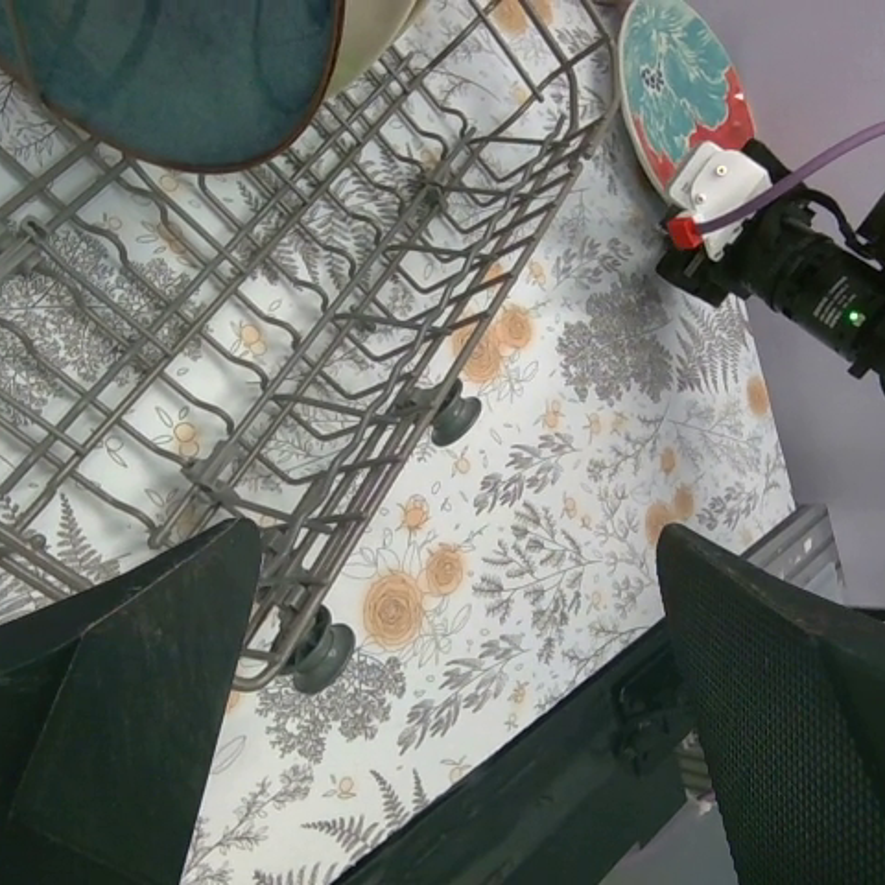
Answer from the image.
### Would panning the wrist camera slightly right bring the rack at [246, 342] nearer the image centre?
No.

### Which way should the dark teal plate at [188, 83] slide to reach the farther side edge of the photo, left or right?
Right.

